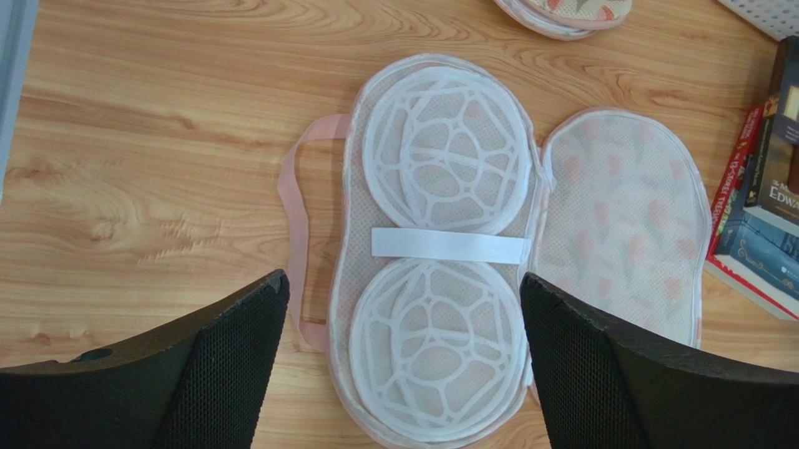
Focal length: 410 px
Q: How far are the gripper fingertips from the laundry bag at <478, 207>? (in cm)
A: 21.7 centimeters in a straight line.
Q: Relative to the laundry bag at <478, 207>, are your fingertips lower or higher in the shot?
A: In the shot, the fingertips appear lower than the laundry bag at <478, 207>.
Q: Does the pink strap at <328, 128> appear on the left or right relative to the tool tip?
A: From what I can see, left.
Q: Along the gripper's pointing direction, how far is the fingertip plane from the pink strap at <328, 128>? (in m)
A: Roughly 0.204 meters ahead of the tips.
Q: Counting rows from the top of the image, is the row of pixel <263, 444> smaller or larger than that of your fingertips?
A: The row number is larger for pixel <263, 444>.
